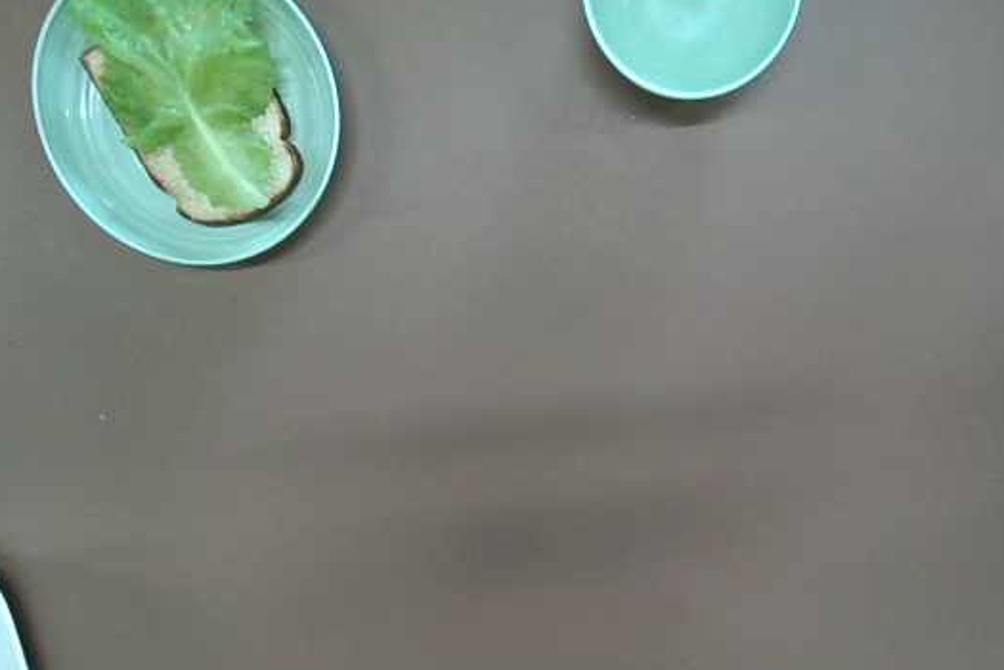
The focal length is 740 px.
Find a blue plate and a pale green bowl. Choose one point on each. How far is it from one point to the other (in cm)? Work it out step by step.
Blue plate: pixel (100, 171), depth: about 50.1 cm
Pale green bowl: pixel (691, 22), depth: about 49.0 cm
Gap in the image plane: about 41.3 cm
Depth gap = 50.1 - 49.0 = 1.1 cm
Total distance = sqrt(gap in the image plane^2 + depth gap^2) = sqrt(41.3^2 + 1.1^2) = 41.3 cm
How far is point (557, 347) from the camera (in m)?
0.544
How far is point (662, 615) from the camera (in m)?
0.588
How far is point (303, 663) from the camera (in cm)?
59.3
